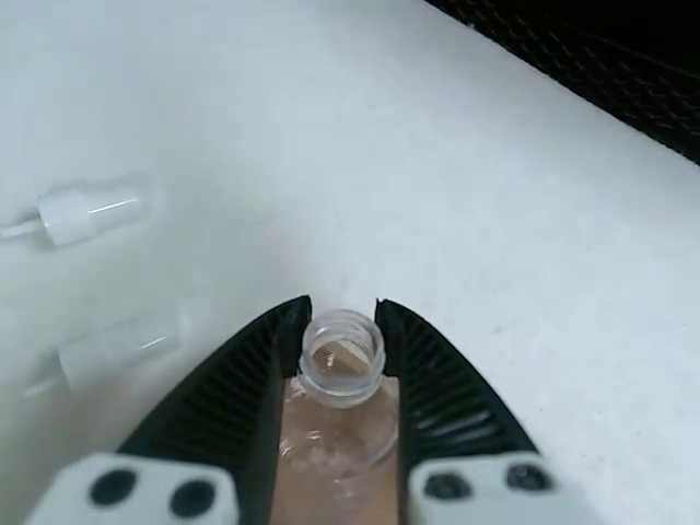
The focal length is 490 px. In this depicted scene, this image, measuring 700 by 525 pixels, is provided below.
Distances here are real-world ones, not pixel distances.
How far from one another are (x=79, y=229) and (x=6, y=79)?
9.6 cm

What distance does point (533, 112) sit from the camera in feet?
0.96

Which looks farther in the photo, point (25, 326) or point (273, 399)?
point (25, 326)

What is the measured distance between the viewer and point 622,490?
0.731ft

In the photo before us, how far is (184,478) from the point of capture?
75mm

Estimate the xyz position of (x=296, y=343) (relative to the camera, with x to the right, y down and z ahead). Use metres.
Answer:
(-0.017, 0.021, 0.129)

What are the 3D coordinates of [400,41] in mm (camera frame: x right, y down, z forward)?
(24, -133, 296)

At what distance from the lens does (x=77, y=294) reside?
0.22 meters

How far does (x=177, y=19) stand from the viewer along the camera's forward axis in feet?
0.91

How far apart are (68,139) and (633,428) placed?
306 millimetres

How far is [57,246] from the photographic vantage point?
0.22 m

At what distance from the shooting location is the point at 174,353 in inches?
8.45

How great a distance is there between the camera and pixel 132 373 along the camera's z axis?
20.9 centimetres

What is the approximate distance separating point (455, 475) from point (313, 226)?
181 millimetres

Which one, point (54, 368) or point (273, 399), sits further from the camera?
point (54, 368)

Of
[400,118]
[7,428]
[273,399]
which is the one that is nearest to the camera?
[273,399]

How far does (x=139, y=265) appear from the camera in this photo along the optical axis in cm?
22.7

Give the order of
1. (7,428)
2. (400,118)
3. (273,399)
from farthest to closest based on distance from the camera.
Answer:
(400,118), (7,428), (273,399)

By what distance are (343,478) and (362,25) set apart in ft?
0.81

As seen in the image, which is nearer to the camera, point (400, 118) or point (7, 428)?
point (7, 428)

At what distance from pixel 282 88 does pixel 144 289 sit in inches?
5.15

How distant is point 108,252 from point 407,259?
0.14 m

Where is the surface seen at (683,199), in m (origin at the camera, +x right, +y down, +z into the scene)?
(0.190, -0.037, 0.291)
